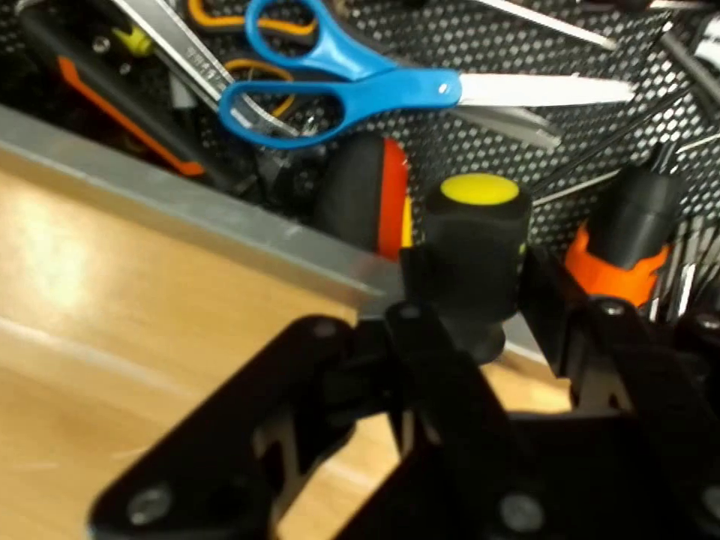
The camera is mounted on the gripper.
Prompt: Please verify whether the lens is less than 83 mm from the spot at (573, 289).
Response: No

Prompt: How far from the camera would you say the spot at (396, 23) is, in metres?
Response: Approximately 0.293 m.

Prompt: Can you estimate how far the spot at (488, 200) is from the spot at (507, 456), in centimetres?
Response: Around 9.2 cm.

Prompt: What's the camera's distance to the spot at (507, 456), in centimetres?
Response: It's about 7.5 cm away.

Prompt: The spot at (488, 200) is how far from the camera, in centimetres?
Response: Roughly 15.3 cm from the viewpoint.

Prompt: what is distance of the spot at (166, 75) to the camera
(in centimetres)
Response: About 30.2 cm.

